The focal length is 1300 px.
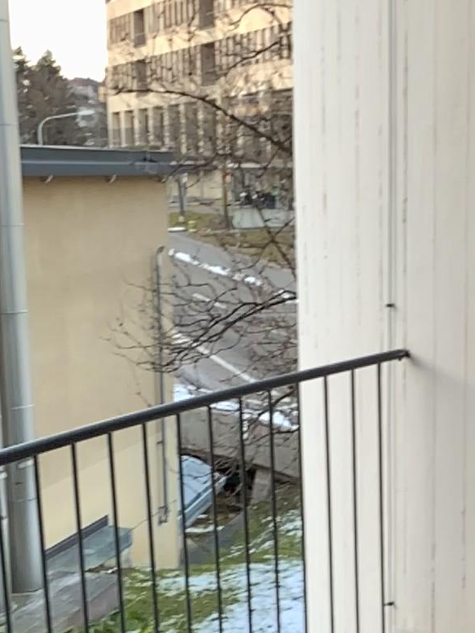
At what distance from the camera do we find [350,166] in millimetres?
4157

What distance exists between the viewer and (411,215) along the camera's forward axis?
3.97m

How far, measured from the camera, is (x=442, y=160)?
387 centimetres

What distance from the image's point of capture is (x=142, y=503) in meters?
3.27

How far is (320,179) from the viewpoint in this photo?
4309mm

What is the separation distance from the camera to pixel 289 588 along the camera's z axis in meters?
3.73

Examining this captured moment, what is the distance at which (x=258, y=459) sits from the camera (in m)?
3.64

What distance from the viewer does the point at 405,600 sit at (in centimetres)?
415
